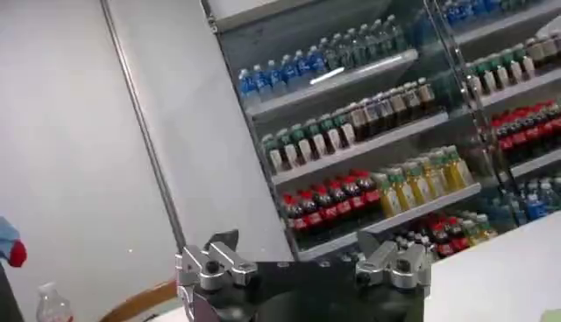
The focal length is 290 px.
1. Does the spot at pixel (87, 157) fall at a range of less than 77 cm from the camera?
no
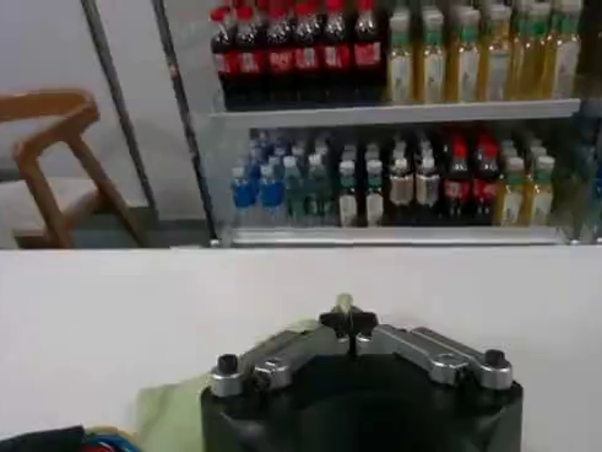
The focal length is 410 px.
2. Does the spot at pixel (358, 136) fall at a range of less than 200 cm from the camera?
yes
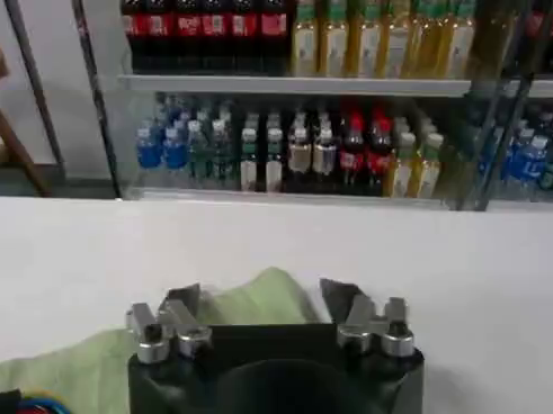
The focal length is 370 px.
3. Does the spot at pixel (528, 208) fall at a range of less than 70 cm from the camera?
no
